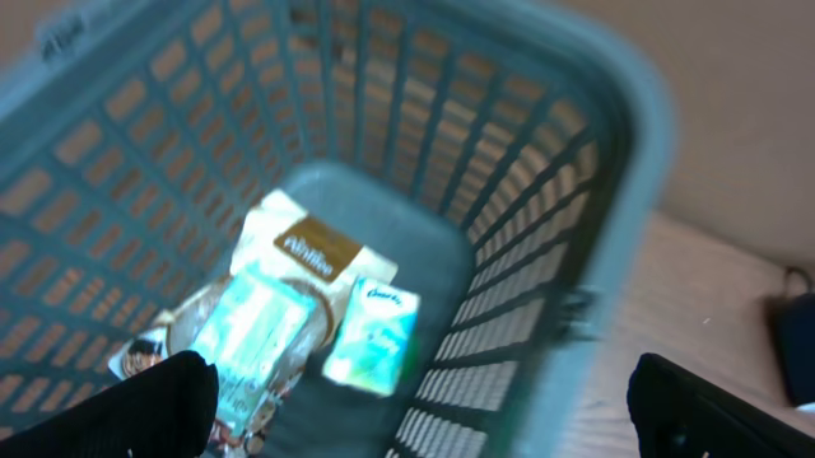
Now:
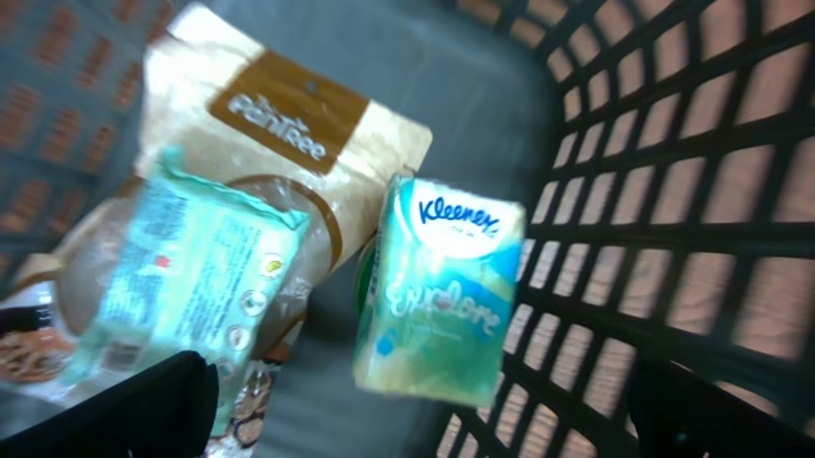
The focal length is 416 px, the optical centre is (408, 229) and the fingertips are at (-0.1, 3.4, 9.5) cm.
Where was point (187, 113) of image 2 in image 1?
[262, 244]
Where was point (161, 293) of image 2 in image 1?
[229, 334]
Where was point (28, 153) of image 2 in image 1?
[185, 256]
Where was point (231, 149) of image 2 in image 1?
[282, 264]
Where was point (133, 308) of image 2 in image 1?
[212, 341]
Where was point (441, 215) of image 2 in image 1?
[376, 296]
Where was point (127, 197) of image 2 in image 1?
[222, 284]
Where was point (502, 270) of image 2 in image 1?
[403, 324]
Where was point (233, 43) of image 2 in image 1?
[292, 211]
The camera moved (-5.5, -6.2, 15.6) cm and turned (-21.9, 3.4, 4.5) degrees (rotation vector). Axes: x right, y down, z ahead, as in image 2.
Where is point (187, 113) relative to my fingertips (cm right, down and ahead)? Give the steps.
Match in image 1: (262, 244)
Lens distortion: small
With the camera's turn undone = (262, 244) rotated by (21.9, -3.4, -4.5) degrees = (219, 91)
Disparity in x = 219 - 187 = 32 px
Pixels from centre = 219 - 408 = -189 px
Depth = (focal length × move right - pixels from centre × move ahead) / disparity = (416 × (-5.5) - (-189) × 15.6) / 32 = (-2288 - (-2948.4)) / 32 = 660.4 / 32 = 20.6 cm
Right of the camera ≈ -11.1 cm
Down from the camera ≈ -5.8 cm
Offset = (right, down, depth) - fingertips = (-11.1, -5.8, 20.6) - (-0.1, 3.4, 9.5) = (-11.0, -9.2, 11.1) cm
Between the fingers? no
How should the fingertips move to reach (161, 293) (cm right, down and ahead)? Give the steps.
Match in image 1: (229, 334)
Lens distortion: small
With the camera's turn undone = (229, 334) rotated by (21.9, -3.4, -4.5) degrees = (207, 188)
Disparity in y = 188 - 293 = -105 px
Pixels from centre = 188 - 229 = -41 px
Depth = (focal length × move down - pixels from centre × move ahead) / disparity = (416 × (-6.2) - (-41) × 15.6) / (-105) = (-2579.2 - (-639.6)) / (-105) = -1939.6 / (-105) = 18.5 cm
Right of the camera ≈ -11.2 cm
Down from the camera ≈ 2.9 cm
Offset = (right, down, depth) - fingertips = (-11.2, 2.9, 18.5) - (-0.1, 3.4, 9.5) = (-11.1, -0.5, 9.0) cm
Between the fingers? no
